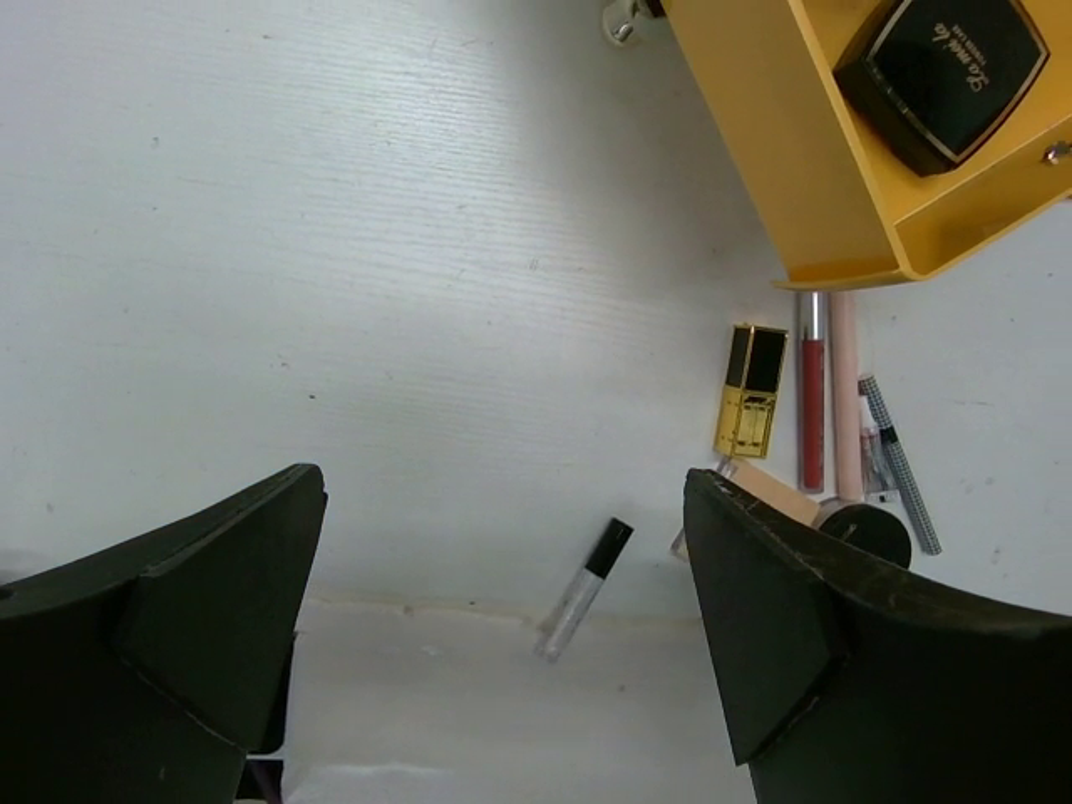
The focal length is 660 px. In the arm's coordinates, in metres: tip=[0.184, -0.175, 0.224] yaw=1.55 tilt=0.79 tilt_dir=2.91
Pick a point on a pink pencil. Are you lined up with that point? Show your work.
Pink pencil: pixel (841, 394)
Spot straight below the gripper: (435, 392)
Gap right in the image: about 0.238 m
Gap up in the image: about -0.003 m
Image right, in the arm's axes = (cos(yaw), sin(yaw)) = (cos(1.55), sin(1.55)) = (0.021, 1.000)
Image up, in the arm's axes = (-sin(yaw), cos(yaw)) = (-1.000, 0.021)
Move = gap right * image right + gap up * image up = 0.238 * (0.021, 1.000) + (-0.003) * (-1.000, 0.021) = (0.008, 0.238) m
New position = tip + move = (0.184, -0.175) + (0.008, 0.238) = (0.192, 0.063) m
Length of the move = sqrt(0.008^2 + 0.238^2) = 0.238 m
Lined up (within 0.02 m)? 0.238 >= 0.02, so no
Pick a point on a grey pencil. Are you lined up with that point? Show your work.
Grey pencil: pixel (896, 461)
Spot straight below the gripper: (435, 392)
Gap right in the image: about 0.281 m
Gap up in the image: about -0.045 m
Image right, in the arm's axes = (cos(yaw), sin(yaw)) = (cos(1.55), sin(1.55)) = (0.021, 1.000)
Image up, in the arm's axes = (-sin(yaw), cos(yaw)) = (-1.000, 0.021)
Move = gap right * image right + gap up * image up = 0.281 * (0.021, 1.000) + (-0.045) * (-1.000, 0.021) = (0.051, 0.280) m
New position = tip + move = (0.184, -0.175) + (0.051, 0.280) = (0.235, 0.105) m
Length of the move = sqrt(0.051^2 + 0.280^2) = 0.285 m
Lined up (within 0.02 m)? 0.285 >= 0.02, so no
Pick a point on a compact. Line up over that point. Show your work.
Compact: pixel (937, 76)
Spot straight below the gripper: (435, 392)
Gap right in the image: about 0.185 m
Gap up in the image: about 0.133 m
Image right, in the arm's axes = (cos(yaw), sin(yaw)) = (cos(1.55), sin(1.55)) = (0.021, 1.000)
Image up, in the arm's axes = (-sin(yaw), cos(yaw)) = (-1.000, 0.021)
Move = gap right * image right + gap up * image up = 0.185 * (0.021, 1.000) + 0.133 * (-1.000, 0.021) = (-0.129, 0.188) m
New position = tip + move = (0.184, -0.175) + (-0.129, 0.188) = (0.055, 0.013) m
Length of the move = sqrt((-0.129)^2 + 0.188^2) = 0.228 m
Lined up before the move (within 0.02 m)? 0.228 >= 0.02, so no
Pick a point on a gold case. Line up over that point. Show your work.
Gold case: pixel (752, 391)
Spot straight below the gripper: (435, 392)
Gap right in the image: about 0.174 m
Gap up in the image: about 0.001 m
Image right, in the arm's axes = (cos(yaw), sin(yaw)) = (cos(1.55), sin(1.55)) = (0.021, 1.000)
Image up, in the arm's axes = (-sin(yaw), cos(yaw)) = (-1.000, 0.021)
Move = gap right * image right + gap up * image up = 0.174 * (0.021, 1.000) + 0.001 * (-1.000, 0.021) = (0.003, 0.174) m
New position = tip + move = (0.184, -0.175) + (0.003, 0.174) = (0.187, -0.001) m
Length of the move = sqrt(0.003^2 + 0.174^2) = 0.174 m
Lined up before the move (within 0.02 m)? 0.174 >= 0.02, so no
